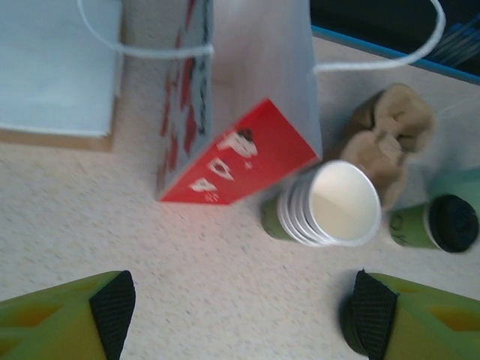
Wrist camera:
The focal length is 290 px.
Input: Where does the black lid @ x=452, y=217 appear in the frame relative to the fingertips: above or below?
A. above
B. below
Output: A.
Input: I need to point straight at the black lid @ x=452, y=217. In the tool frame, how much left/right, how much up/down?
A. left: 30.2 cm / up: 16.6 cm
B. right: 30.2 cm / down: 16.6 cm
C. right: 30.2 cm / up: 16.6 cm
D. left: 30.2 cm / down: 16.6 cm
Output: B.
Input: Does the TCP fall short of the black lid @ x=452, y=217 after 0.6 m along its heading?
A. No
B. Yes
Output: A.
